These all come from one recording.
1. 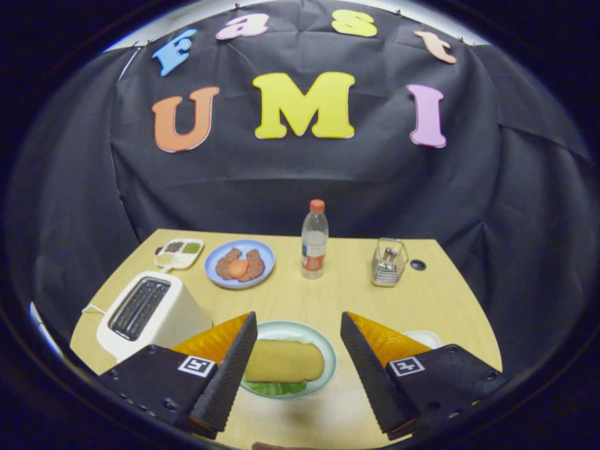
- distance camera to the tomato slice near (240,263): 52.8 cm
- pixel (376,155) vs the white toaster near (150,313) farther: pixel (376,155)
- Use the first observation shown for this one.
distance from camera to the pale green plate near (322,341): 31.8 cm
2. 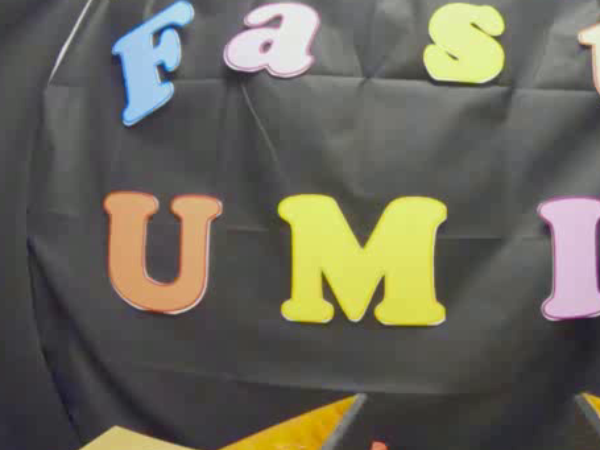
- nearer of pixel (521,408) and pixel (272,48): pixel (521,408)
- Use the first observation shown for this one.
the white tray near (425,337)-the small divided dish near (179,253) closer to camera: the white tray
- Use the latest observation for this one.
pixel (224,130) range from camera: 98.5 cm
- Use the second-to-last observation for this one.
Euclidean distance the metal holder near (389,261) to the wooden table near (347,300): 15.5 cm
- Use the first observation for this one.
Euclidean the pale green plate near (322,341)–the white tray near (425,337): 22.9 cm
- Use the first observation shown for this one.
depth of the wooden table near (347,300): 44.6 cm
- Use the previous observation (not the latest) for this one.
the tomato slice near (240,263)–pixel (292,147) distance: 49.1 cm
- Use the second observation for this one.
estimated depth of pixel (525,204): 80.7 cm
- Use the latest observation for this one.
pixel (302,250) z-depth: 92.1 cm
